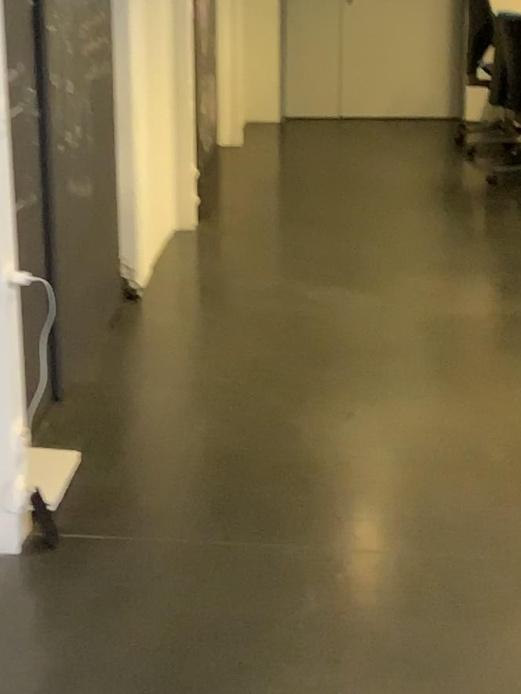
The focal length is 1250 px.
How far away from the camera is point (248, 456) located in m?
3.74

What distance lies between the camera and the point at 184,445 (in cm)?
381

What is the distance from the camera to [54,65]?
3827 mm

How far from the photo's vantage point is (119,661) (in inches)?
110

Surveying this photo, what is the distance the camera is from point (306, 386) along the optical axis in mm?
4270

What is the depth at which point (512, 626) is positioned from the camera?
114 inches

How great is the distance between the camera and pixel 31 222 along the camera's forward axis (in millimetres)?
3821

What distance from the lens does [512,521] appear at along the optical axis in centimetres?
336

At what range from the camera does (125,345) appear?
15.1ft
